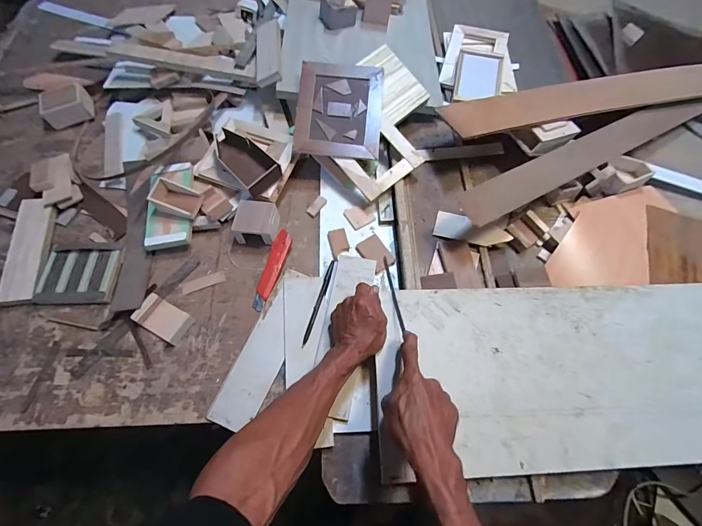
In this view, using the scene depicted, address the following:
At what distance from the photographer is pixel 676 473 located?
104.4cm

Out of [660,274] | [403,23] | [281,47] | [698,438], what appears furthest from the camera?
[403,23]

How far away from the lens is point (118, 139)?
723 mm

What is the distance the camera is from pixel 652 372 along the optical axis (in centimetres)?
50.8

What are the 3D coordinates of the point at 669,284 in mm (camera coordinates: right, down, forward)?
(532, 36, 576)

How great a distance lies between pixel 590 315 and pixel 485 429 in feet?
0.85

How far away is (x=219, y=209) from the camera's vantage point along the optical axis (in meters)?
0.62

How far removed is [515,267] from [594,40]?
61.2 centimetres

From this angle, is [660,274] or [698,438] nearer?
[698,438]

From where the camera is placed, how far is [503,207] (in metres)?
0.57

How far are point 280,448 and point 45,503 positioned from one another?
1287 mm

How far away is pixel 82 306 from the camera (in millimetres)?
579

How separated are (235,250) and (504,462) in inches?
21.01

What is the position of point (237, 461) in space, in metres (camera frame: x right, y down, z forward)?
(-0.100, 0.174, 0.302)

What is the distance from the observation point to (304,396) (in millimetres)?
390

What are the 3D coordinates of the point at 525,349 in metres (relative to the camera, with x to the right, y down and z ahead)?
(0.264, 0.131, 0.521)

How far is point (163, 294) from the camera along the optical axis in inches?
23.30

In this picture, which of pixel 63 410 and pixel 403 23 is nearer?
pixel 63 410

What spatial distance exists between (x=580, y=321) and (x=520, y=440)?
21.4cm

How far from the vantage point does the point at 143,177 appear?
2.041ft

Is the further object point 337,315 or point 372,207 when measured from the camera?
point 372,207

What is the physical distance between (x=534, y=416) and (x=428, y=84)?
2.167 ft

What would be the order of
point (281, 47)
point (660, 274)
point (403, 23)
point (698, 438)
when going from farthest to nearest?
point (403, 23)
point (281, 47)
point (660, 274)
point (698, 438)
